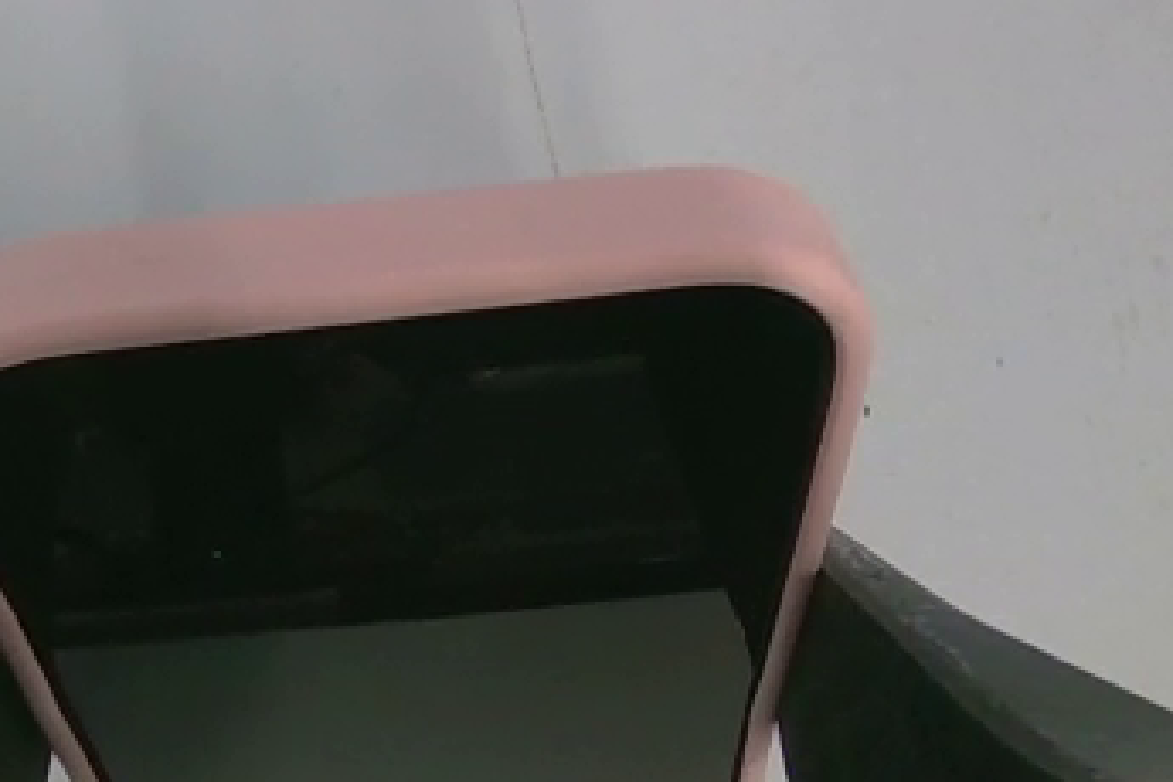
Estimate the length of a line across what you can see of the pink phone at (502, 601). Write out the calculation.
Physical span ≈ 7.3 cm
Edges: (7, 654), (815, 568)
Span in pixels = √((815 − 7)² + (654 − 568)²) = 813 px
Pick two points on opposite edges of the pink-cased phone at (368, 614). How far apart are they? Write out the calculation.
Physical span ≈ 7.3 cm
Edges: (3, 654), (818, 567)
Span in pixels = √((818 − 3)² + (654 − 567)²) = 820 px
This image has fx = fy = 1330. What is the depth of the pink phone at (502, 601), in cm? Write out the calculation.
Depth = focal length × physical span / span in pixels = 1330 × 7.3 / 813 = 11.9 cm
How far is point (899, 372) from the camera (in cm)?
27.3
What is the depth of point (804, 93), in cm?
27.9
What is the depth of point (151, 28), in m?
0.281
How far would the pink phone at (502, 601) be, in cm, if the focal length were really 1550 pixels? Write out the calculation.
Depth = focal length × physical span / span in pixels = 1550 × 7.3 / 813 = 13.9 cm
